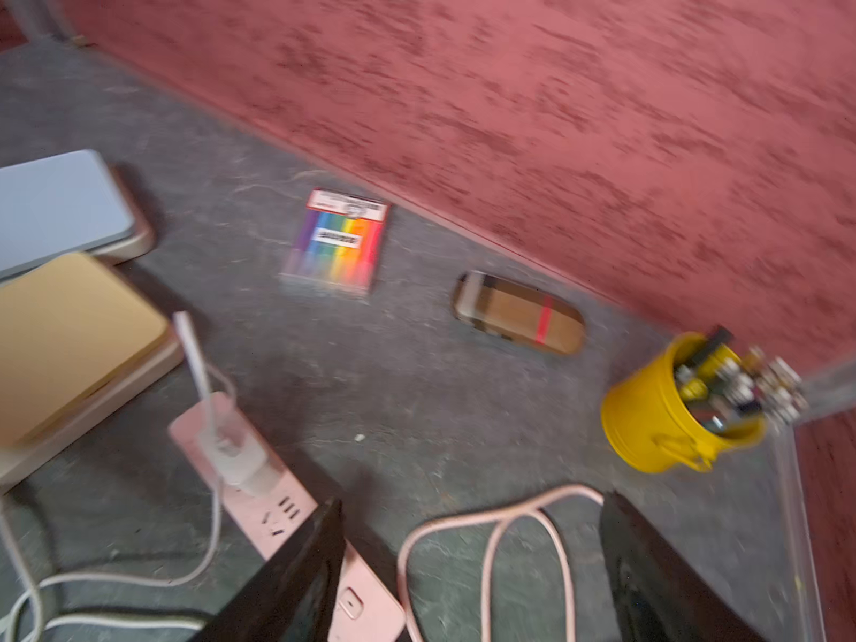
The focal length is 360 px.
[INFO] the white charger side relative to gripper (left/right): Left.
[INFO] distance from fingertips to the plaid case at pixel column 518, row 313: 323 millimeters.
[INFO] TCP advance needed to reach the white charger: 106 millimeters.
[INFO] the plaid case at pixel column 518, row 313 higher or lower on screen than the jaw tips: Higher.
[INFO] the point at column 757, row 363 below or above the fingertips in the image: Above.
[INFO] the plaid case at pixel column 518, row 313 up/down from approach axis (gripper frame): Down 94 millimeters.
